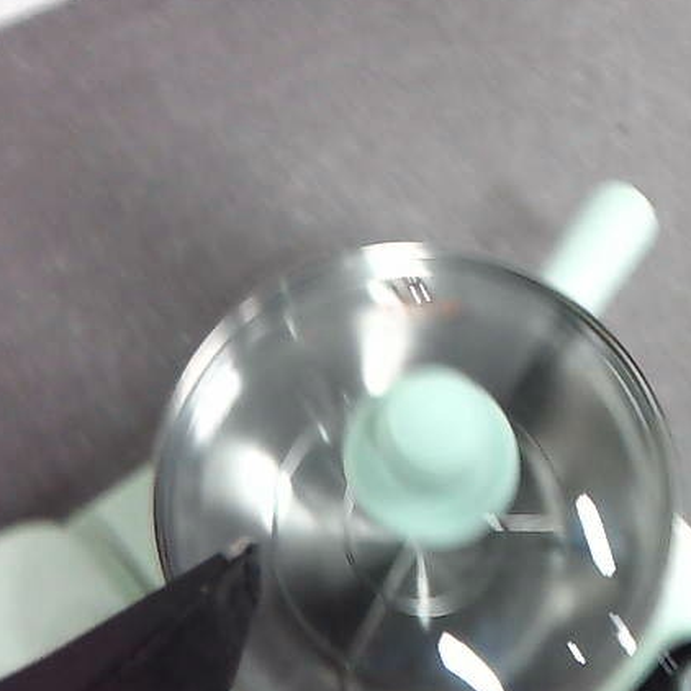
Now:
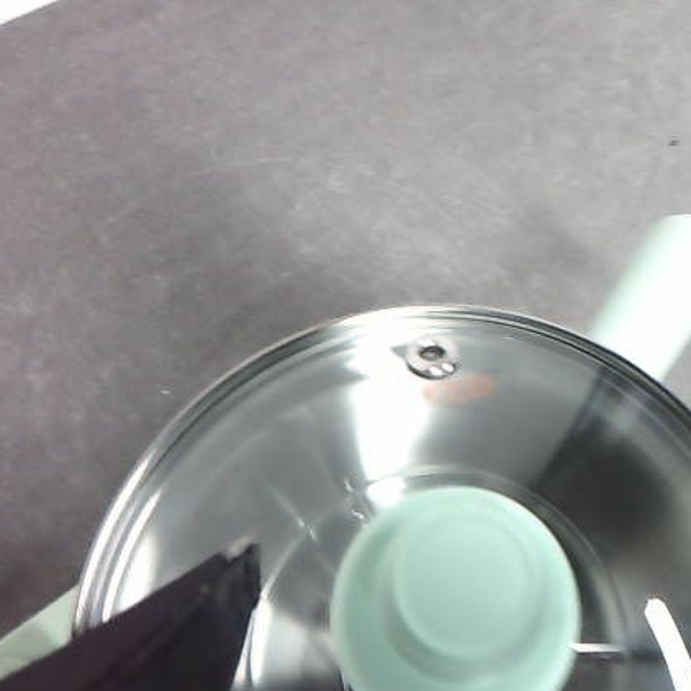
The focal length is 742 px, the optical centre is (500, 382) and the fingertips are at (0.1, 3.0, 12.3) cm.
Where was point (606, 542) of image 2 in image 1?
[551, 449]
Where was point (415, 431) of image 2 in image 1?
[402, 349]
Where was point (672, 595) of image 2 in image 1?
[596, 489]
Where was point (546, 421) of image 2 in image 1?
[504, 341]
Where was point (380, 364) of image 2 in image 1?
[374, 293]
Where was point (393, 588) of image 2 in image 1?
[393, 430]
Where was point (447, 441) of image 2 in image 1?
[428, 357]
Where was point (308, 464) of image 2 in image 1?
[318, 375]
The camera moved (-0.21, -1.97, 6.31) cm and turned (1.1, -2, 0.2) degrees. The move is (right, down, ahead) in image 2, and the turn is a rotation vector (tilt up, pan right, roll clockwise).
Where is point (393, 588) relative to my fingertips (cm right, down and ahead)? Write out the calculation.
Match in image 1: (393, 430)
Lens distortion: small
Corrected for the turn = (393, 430) rotated by (-1.1, 2, -0.2) degrees = (419, 444)
Disparity in y = 444 - 588 = -144 px
Pixels from centre = 444 - 382 = 62 px
Depth = (focal length × move down - pixels from centre × move ahead) / disparity = (742 × (-1.97) - 62 × 6.31) / (-144) = (-1461.74 - 391.22) / (-144) = -1852.96 / (-144) = 12.9 cm
Right of the camera = (x - centre x) × depth / focal length = (393 - 500) × 12.9 / 742 = -1.9 cm
Down from the camera = (y - centre y) × depth / focal length = (588 - 382) × 12.9 / 742 = 3.6 cm
Offset = (right, down, depth) - fingertips = (-1.9, 3.6, 12.9) - (0.1, 3.0, 12.3) = (-2.0, 0.6, 0.6) cm
Between the fingers? yes
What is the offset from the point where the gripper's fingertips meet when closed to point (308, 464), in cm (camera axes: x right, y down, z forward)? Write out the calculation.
Match in image 1: (318, 375)
Lens distortion: small
Corrected for the turn = (318, 375) rotated by (-1.1, 2, -0.2) degrees = (345, 390)
Disparity in y = 390 - 464 = -74 px
Pixels from centre = 390 - 382 = 8 px
Depth = (focal length × move down - pixels from centre × move ahead) / disparity = (742 × (-1.97) - 8 × 6.31) / (-74) = (-1461.74 - 50.48) / (-74) = -1512.22 / (-74) = 20.4 cm
Right of the camera = (x - centre x) × depth / focal length = (308 - 500) × 20.4 / 742 = -5.3 cm
Down from the camera = (y - centre y) × depth / focal length = (464 - 382) × 20.4 / 742 = 2.3 cm
Offset = (right, down, depth) - fingertips = (-5.3, 2.3, 20.4) - (0.1, 3.0, 12.3) = (-5.4, -0.7, 8.1) cm
Between the fingers? no
